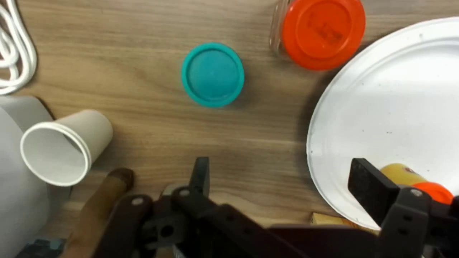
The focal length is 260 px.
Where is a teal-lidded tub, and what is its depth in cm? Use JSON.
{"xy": [212, 74], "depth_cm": 21.1}
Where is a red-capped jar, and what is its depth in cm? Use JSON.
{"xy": [323, 33], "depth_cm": 14.1}
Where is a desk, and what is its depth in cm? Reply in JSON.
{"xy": [258, 122], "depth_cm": 27.7}
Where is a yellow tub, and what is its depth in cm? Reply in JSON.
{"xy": [403, 173], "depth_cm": 25.9}
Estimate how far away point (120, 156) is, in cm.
30.8
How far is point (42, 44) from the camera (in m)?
0.264
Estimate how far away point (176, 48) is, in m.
0.255
